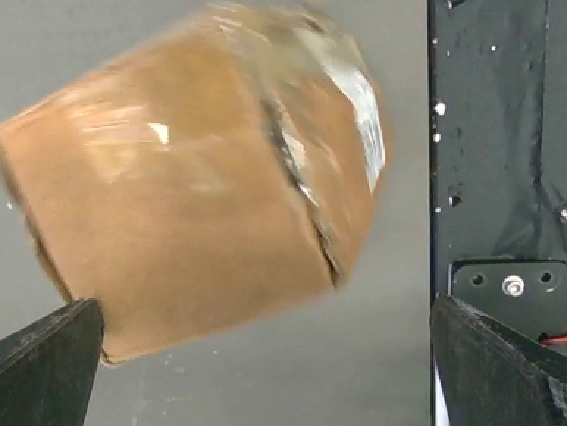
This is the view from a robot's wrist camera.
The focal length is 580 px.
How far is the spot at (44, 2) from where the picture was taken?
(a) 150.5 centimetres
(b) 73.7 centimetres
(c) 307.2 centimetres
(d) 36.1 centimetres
(d) 36.1 centimetres
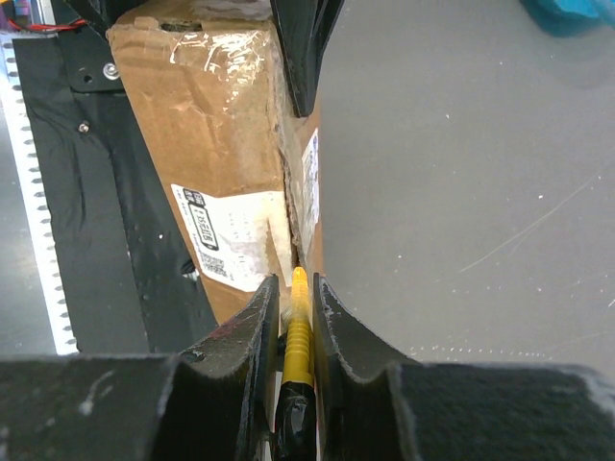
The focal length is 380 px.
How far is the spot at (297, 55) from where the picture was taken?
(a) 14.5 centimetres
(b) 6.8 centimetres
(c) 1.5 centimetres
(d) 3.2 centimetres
(a) 14.5 centimetres
